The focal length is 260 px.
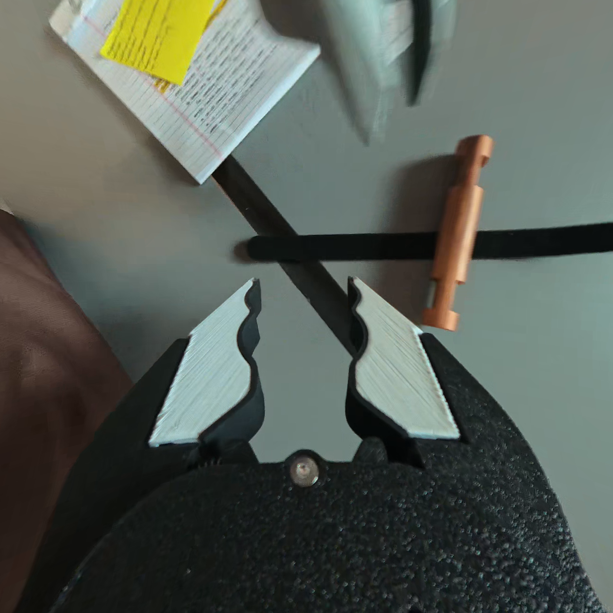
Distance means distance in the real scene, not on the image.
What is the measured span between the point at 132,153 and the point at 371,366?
25.2 centimetres

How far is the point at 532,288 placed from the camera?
0.541ft

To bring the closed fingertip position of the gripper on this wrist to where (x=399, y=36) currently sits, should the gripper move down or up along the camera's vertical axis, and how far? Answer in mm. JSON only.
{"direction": "up", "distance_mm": 171}

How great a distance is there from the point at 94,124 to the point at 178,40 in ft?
0.315

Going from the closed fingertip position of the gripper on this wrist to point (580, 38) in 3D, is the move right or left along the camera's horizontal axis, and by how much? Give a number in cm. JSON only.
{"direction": "right", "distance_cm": 17.2}

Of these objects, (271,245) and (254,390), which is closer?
(254,390)

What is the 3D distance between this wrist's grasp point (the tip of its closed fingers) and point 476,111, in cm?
16.3

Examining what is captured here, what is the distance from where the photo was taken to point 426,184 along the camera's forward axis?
0.575ft

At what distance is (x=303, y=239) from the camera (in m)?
0.188

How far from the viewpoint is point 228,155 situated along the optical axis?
0.199m

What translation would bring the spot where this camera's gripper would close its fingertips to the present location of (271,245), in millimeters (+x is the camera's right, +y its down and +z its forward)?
(-25, -31, 37)

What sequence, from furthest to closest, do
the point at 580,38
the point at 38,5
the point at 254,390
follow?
the point at 38,5 > the point at 580,38 > the point at 254,390

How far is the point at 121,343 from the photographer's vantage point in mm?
209

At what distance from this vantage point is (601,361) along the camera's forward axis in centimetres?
15.9

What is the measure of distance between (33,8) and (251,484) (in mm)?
414

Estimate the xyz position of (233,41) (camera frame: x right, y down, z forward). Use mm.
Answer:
(-55, -200, 194)

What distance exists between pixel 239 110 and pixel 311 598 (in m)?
0.248

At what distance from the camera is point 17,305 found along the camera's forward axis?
6.43 inches

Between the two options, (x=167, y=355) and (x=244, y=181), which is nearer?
(x=167, y=355)

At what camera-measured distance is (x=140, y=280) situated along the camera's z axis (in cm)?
20.8

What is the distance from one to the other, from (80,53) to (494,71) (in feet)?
1.046

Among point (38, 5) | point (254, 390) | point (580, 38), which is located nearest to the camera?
point (254, 390)

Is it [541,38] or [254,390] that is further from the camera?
[541,38]

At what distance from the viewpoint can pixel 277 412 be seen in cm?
18.9

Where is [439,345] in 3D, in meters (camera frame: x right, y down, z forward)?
(0.047, 0.014, 0.090)

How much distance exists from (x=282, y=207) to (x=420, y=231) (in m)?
0.099

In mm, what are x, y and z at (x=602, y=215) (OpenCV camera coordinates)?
(183, -56, 159)
